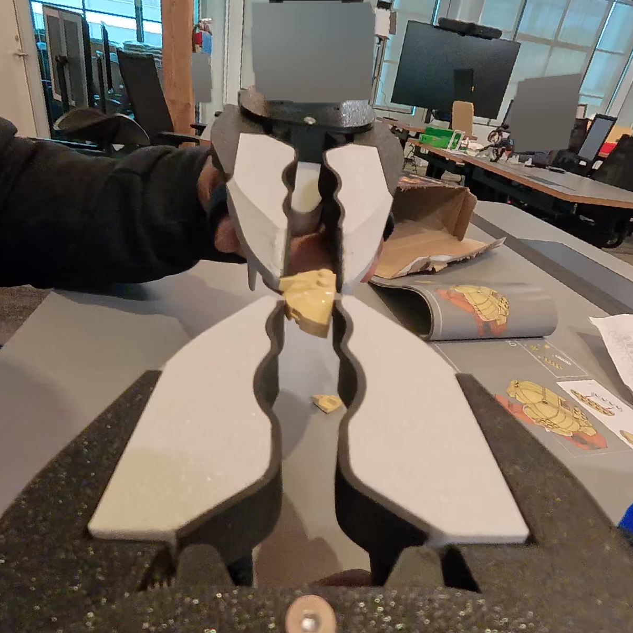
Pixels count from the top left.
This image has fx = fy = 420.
**Give me the depth of the spot at pixel <518, 193>. I need it in metres.**
2.801 m

**Depth check: which is nearer the camera, the spot at pixel <210, 269> or the spot at pixel <324, 294>?**
the spot at pixel <324, 294>

**depth of the spot at pixel <540, 367>
I need it in metres.**
0.349 m

